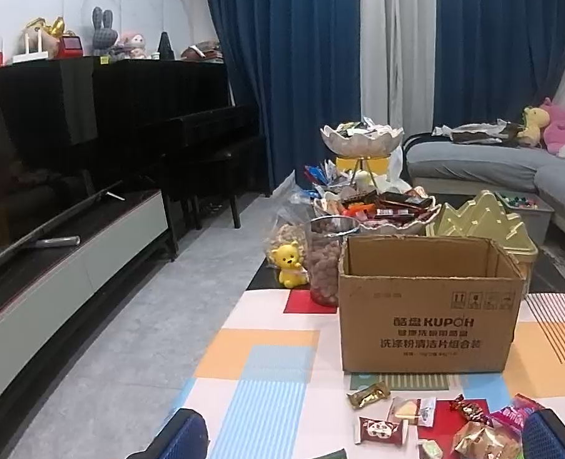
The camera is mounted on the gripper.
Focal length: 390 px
From this vantage point, how far off is the open cardboard box at pixel (x=428, y=309)? Round it. Spell it out.
Forty-three centimetres.
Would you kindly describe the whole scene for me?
A table with a colourful checked cloth holds an open cardboard box, several wrapped sweets, a clear jar and a tiered dish filled with snacks. Behind it is a living room with a grey sofa on the right, a low cabinet on the left and a dark piece of furniture with ornaments on top. Blue and pale curtains hang at the back.
Checking: how far is the jar at pixel (x=326, y=262) from my camera right now? Round it. Spell it out.
Sixty-five centimetres.
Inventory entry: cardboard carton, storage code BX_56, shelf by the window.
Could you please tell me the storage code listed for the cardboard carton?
BX_56
Range to the point at pixel (x=484, y=444)? Round it. Spell it out.
Thirty-one centimetres.
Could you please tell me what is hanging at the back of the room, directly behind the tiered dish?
Blue and pale curtains
From where this photo was taken, how far away is the spot at (x=426, y=147)? Round it. Spell it out.
Two hundred fifteen centimetres.
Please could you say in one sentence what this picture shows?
The picture shows a living room with an open cardboard box and wrapped sweets on a table covered by a colourful checked cloth.
